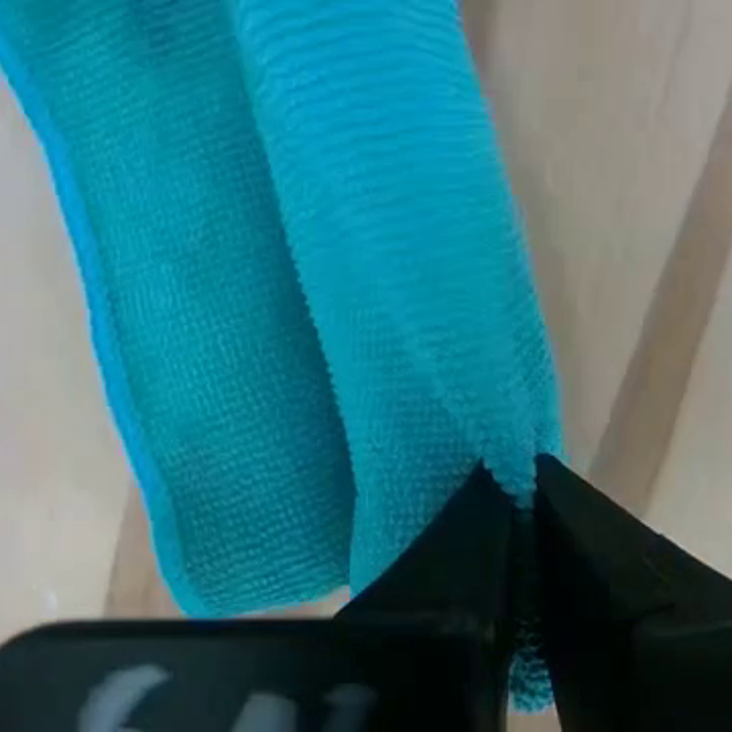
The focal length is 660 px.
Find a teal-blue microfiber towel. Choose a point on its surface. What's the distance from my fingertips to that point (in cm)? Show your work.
Where the fingertips would meet: at (514, 487), depth ≈ 11.0 cm
Teal-blue microfiber towel: at (265, 129), depth ≈ 10.6 cm
Ahead = object depth − fingertip depth = 10.6 − 11.0 = -0.4 cm
Right of the fingertips ≈ -4.0 cm
Down from the fingertips ≈ -5.8 cm
Straight-line distance = √(ahead² + right² + down²) = √((-0.4)² + (-4.0)² + (-5.8)²) = 7.1 cm
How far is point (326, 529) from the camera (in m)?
0.122
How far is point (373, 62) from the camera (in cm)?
10.2
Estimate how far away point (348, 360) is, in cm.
11.0
